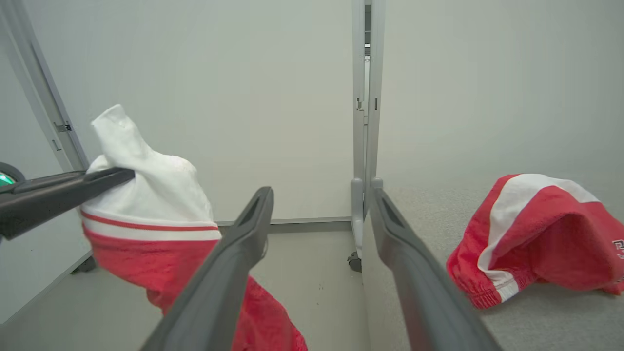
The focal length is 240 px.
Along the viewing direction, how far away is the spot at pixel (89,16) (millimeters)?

650

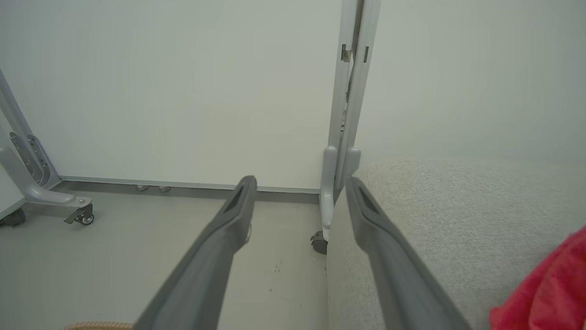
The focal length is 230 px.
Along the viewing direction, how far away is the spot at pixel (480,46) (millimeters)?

508

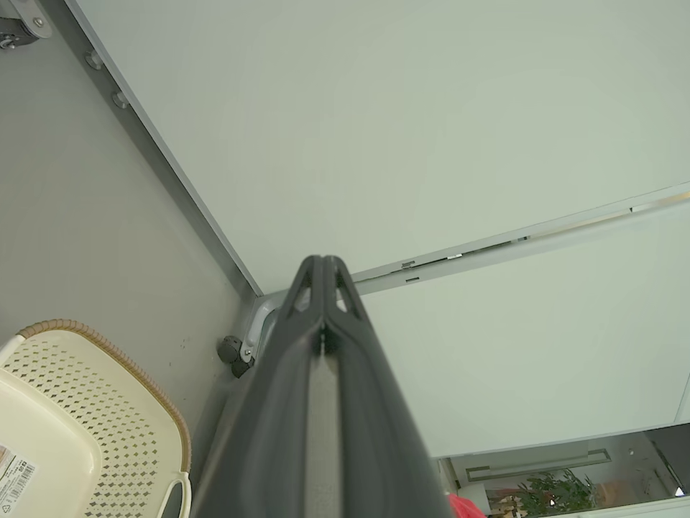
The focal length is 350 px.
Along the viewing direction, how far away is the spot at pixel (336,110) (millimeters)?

684

